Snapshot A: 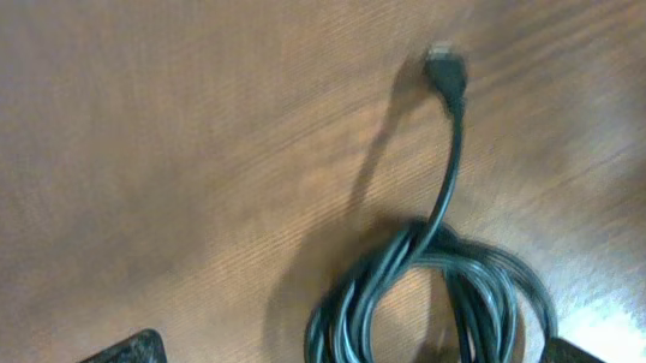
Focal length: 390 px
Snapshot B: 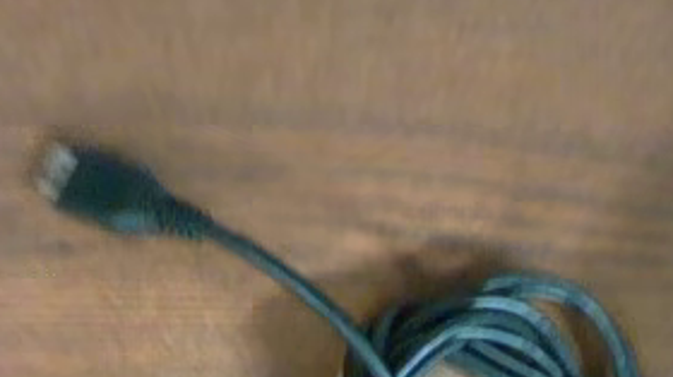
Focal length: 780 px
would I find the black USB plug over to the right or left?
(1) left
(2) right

1

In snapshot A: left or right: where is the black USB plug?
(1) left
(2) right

2

